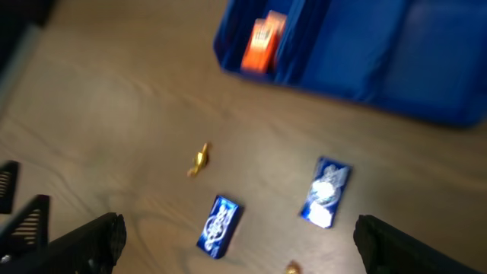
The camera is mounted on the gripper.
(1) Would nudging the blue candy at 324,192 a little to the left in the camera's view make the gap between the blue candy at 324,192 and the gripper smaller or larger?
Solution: Smaller.
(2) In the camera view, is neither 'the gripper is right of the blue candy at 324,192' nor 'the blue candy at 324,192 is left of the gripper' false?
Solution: No.
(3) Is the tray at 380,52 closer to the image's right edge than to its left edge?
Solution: Yes.
